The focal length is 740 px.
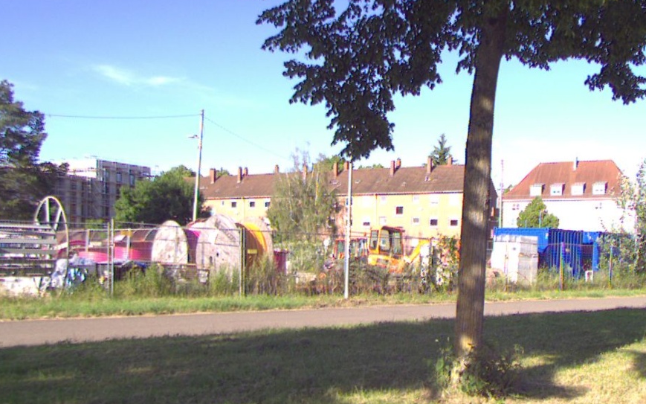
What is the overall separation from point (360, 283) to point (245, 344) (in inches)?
453

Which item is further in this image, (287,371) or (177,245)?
(177,245)

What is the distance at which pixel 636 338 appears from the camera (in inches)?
468

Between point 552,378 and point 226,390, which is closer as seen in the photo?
point 226,390

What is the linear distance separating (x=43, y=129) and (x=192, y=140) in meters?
37.0

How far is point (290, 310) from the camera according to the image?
16.6 metres

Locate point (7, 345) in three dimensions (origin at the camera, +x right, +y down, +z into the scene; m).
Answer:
(-4.19, 1.85, 9.87)

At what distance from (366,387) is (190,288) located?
11.0 m

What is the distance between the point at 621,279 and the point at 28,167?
5784 cm

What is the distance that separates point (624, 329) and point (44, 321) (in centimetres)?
1039

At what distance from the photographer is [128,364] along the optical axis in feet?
29.2

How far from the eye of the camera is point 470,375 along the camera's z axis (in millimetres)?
7749

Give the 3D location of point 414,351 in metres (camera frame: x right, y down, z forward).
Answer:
(1.29, 2.02, 10.18)

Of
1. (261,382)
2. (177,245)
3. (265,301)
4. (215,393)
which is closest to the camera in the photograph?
(215,393)

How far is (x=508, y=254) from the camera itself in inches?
1156

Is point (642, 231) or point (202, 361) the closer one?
point (202, 361)

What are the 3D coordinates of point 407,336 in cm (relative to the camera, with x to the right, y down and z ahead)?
(134, 206, 1152)

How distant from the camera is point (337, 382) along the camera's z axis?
821 cm

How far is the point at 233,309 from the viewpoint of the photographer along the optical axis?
16203 mm

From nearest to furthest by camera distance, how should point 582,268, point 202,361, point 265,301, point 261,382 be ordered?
point 261,382 → point 202,361 → point 265,301 → point 582,268

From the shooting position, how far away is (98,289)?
16.8 meters

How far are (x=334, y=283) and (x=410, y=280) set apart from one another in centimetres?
312

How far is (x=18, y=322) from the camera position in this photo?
13.2 m
